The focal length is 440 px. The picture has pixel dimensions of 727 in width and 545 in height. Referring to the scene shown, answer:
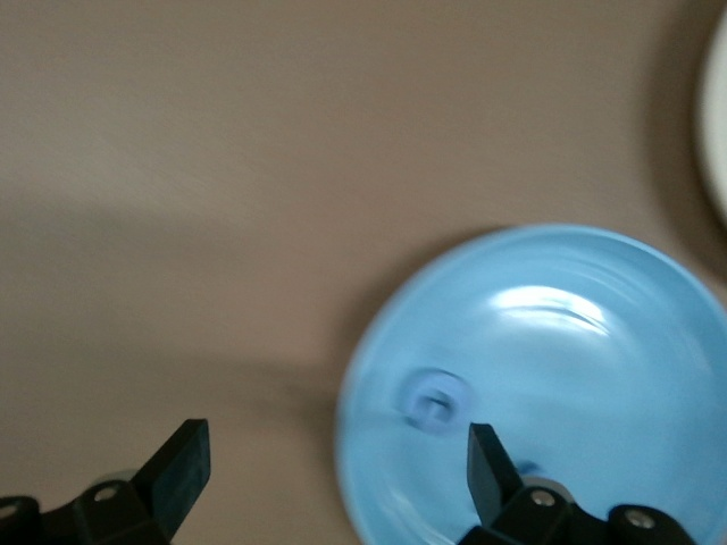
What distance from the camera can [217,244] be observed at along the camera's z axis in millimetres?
214

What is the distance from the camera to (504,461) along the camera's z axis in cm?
12.3

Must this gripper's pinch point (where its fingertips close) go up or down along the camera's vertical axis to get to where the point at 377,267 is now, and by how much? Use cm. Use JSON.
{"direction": "up", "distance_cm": 6.7}

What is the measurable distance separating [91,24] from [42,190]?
8.1 centimetres

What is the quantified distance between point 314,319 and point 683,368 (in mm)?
187

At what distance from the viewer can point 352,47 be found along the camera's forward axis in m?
0.211

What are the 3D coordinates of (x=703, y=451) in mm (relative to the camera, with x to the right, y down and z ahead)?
(170, 88, 220)

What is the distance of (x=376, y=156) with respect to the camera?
216mm

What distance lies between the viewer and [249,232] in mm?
215

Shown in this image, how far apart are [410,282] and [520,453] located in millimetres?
105

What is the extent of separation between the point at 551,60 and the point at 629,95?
44 mm

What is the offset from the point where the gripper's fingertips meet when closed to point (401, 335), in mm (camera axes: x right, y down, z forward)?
(27, -35, 44)

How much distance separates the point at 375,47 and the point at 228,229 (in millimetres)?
114

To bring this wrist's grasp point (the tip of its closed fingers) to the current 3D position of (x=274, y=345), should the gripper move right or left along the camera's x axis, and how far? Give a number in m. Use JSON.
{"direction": "left", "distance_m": 0.036}

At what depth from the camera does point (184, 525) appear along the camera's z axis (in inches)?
8.78

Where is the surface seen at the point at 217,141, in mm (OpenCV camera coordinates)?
(-72, -65, 211)

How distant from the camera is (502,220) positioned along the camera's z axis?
0.725 feet

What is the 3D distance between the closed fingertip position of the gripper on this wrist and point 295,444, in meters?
0.068

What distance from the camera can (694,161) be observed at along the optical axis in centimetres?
22.5

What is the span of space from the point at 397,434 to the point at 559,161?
0.521ft

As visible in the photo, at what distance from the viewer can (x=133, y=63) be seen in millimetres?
206

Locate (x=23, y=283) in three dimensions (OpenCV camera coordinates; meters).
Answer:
(-0.166, 0.003, 0.210)
